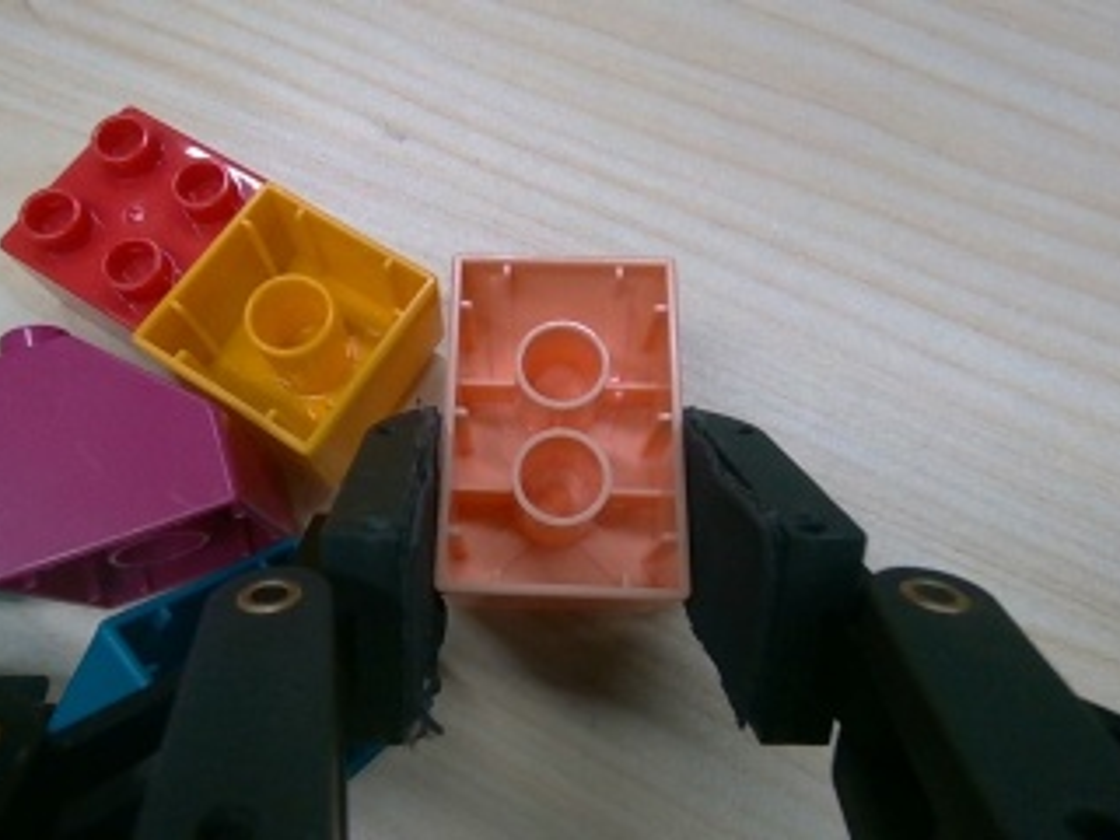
### Which of the magenta sloped brick at (x=85, y=449) and the yellow brick at (x=288, y=330) is at the greater distance from the camera?
the yellow brick

### Checking: how far is the peach-coloured brick at (x=561, y=453) from my camera right now in cm?
approx. 8.9 cm

### What's the end-to-end length of the peach-coloured brick at (x=561, y=453) in cm?
approx. 4.2 cm

### The tabletop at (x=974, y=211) to the red brick at (x=120, y=201), how far in cm?
approx. 15.0 cm

